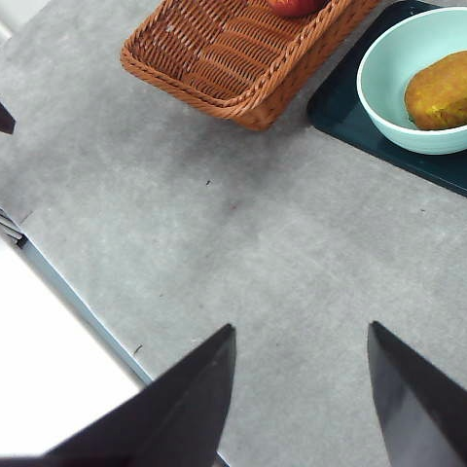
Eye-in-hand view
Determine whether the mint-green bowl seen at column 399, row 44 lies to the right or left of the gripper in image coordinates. right
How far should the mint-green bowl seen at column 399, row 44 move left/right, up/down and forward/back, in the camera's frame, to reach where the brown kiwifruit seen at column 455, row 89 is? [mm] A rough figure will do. 32 to the right, 49 down, 37 back
